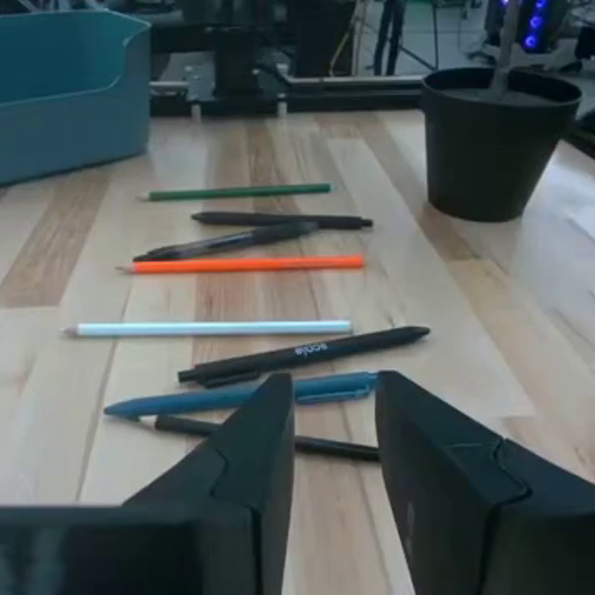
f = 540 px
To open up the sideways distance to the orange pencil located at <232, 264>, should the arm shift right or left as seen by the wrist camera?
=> right
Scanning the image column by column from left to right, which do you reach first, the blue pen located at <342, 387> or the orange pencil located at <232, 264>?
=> the orange pencil
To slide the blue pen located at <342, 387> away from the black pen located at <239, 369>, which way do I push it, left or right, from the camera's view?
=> right
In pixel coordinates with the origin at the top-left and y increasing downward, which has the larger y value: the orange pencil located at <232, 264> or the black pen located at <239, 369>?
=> the black pen
